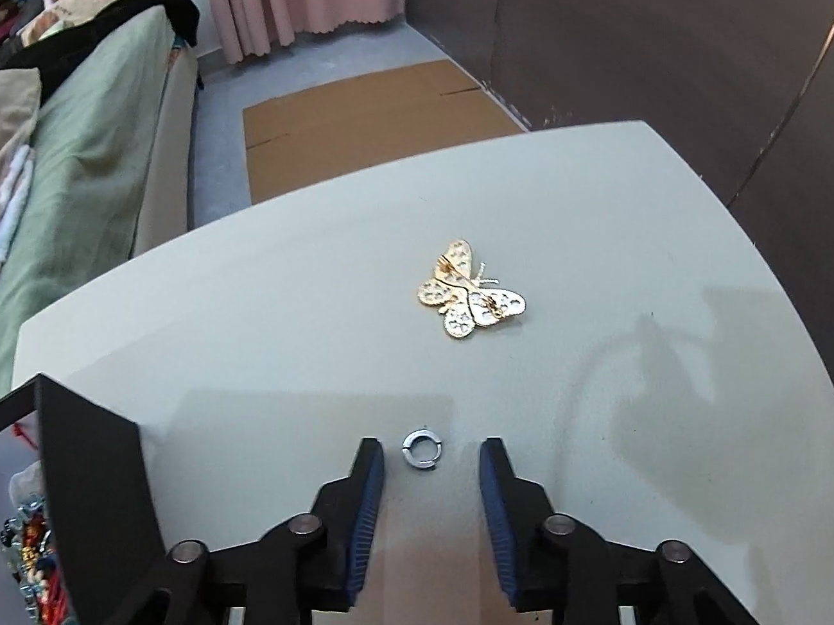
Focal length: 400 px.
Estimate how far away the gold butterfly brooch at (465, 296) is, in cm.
15.9
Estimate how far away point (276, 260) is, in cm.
16.3
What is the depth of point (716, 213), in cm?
17.8
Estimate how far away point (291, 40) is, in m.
1.049
